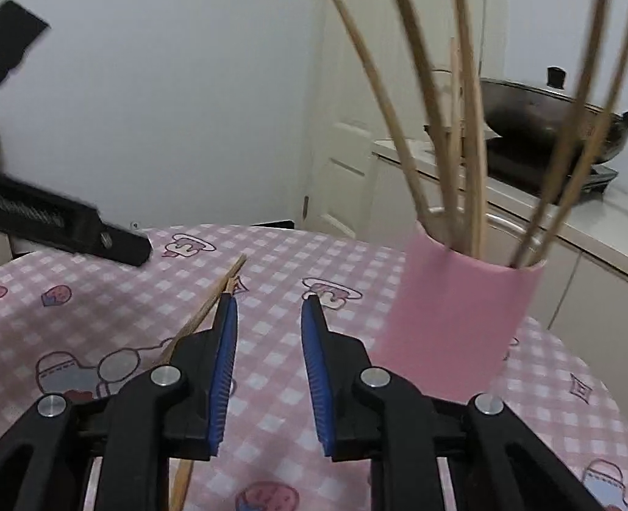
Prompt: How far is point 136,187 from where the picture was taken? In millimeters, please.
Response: 1447 mm.

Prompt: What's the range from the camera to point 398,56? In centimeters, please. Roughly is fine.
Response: 113 cm.

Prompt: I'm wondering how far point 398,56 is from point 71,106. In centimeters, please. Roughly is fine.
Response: 124 cm.

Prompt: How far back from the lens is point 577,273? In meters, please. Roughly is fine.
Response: 0.36 m.

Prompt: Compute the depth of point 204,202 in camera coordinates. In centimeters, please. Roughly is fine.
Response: 164 cm.

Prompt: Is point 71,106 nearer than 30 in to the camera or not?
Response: No.

